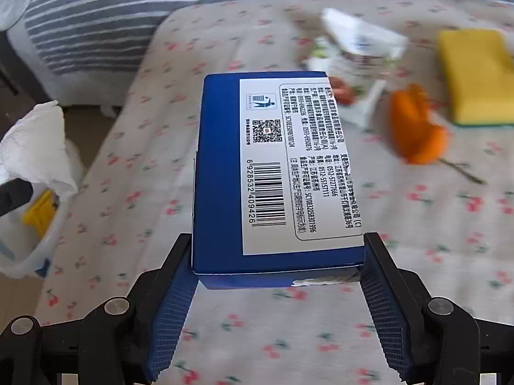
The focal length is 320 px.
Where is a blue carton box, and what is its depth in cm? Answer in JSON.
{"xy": [275, 206], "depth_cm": 10.8}
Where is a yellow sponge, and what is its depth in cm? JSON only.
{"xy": [489, 92], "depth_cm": 19.7}
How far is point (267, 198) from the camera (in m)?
0.11
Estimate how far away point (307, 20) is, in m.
0.32
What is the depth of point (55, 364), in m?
0.05
